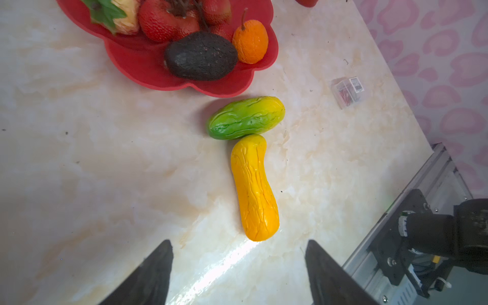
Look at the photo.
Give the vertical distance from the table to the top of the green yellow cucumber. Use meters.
About 0.048 meters.
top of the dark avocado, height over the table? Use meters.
About 0.054 meters.
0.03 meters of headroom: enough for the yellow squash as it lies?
Nope.
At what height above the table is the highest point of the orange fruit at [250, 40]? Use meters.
About 0.063 meters.
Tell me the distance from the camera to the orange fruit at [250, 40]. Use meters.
About 0.222 meters.
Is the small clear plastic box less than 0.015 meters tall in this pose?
Nope.
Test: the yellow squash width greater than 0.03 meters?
Yep.
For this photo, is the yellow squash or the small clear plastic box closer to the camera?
The yellow squash.
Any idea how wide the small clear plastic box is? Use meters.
About 0.060 meters.
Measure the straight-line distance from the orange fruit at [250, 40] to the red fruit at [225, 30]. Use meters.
About 0.042 meters.
